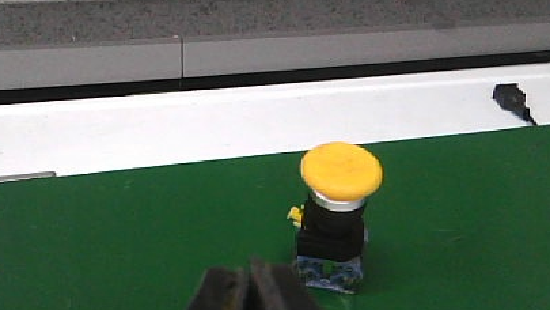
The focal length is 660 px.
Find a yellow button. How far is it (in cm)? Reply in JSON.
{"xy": [341, 170], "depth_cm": 31.3}
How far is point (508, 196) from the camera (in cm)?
41.0
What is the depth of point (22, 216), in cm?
38.3
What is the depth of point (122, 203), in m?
0.395
